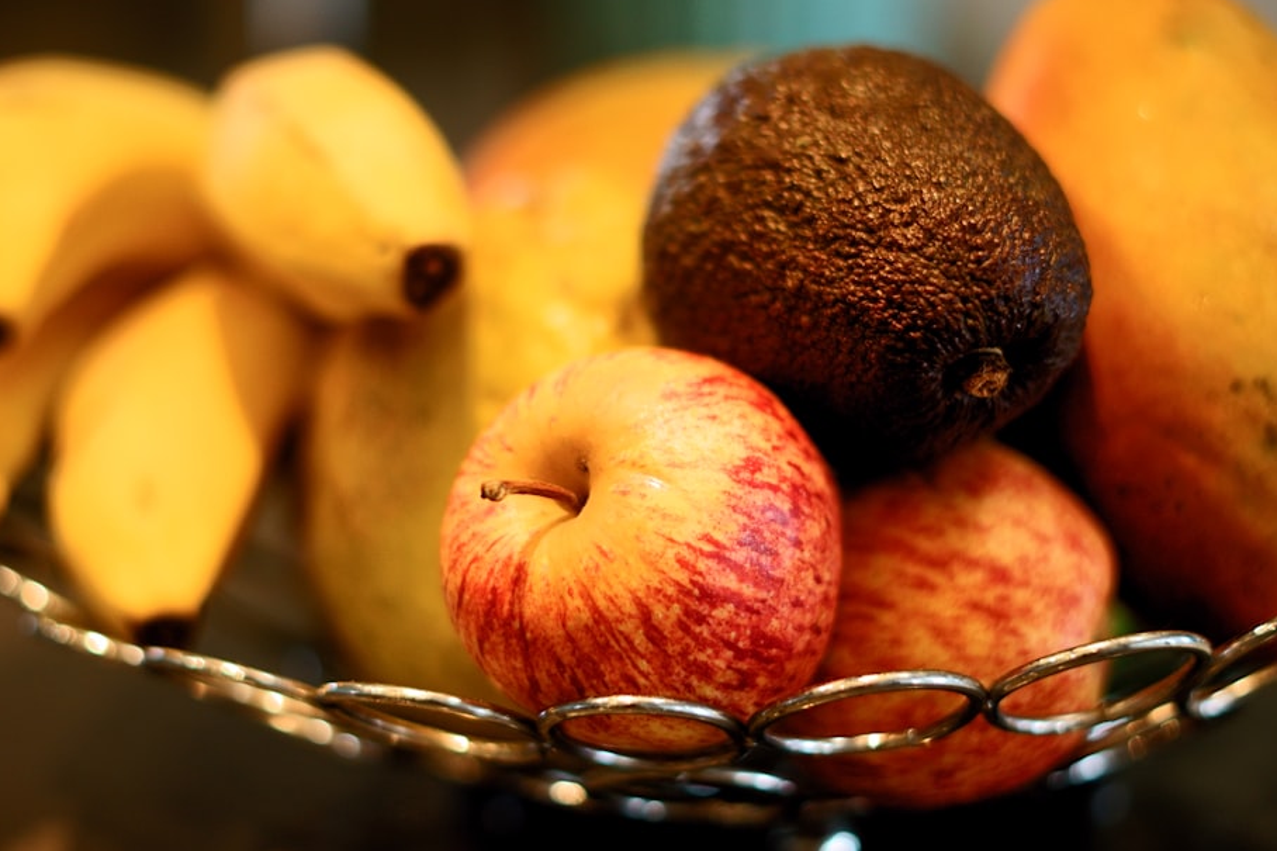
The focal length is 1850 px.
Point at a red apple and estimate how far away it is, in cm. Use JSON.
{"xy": [643, 543], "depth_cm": 31.2}
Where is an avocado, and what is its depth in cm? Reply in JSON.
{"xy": [865, 251], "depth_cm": 33.6}
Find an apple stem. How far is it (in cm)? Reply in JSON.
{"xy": [530, 490], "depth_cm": 32.3}
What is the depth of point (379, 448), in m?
0.404
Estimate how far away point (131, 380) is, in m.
0.420
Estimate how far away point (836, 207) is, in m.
0.341
